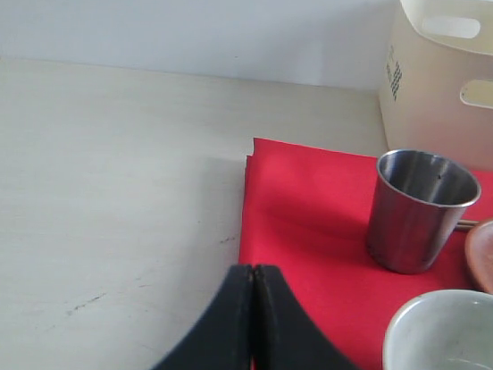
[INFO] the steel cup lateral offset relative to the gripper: 0.116 m right
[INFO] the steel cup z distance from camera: 0.313 m
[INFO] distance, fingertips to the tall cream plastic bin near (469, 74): 0.385 m
